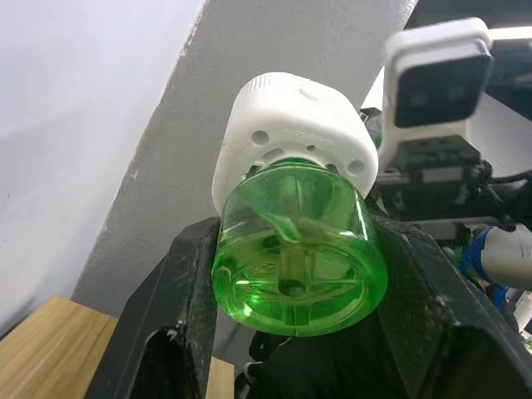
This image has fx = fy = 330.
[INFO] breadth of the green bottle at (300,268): 41 millimetres
